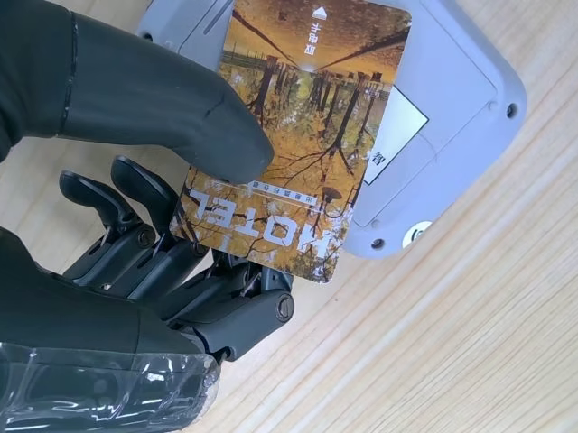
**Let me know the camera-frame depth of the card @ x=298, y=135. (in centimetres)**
13 cm

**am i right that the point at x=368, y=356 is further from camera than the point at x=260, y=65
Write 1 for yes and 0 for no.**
1

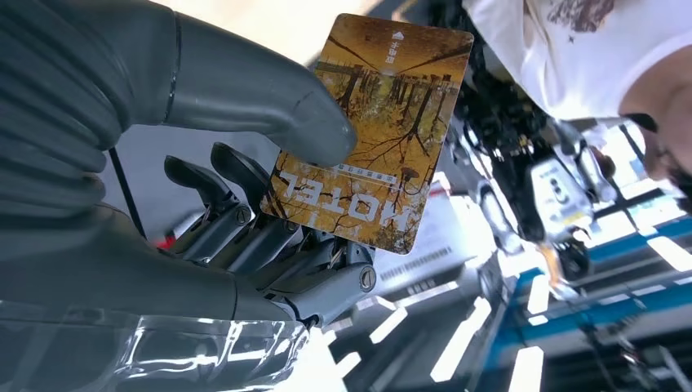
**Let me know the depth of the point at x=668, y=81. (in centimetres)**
60 cm

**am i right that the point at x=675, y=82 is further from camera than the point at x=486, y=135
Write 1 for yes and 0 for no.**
0

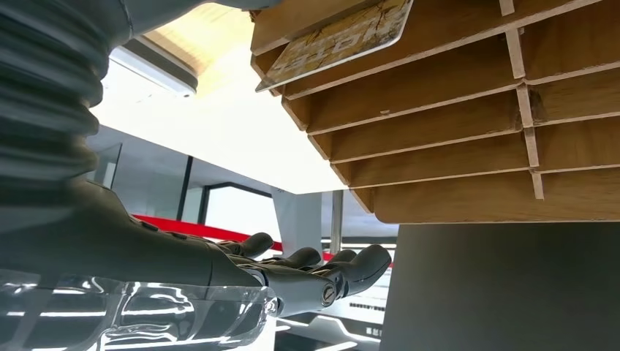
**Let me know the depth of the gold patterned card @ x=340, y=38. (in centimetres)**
10 cm

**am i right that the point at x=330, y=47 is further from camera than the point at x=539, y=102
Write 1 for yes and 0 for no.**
0

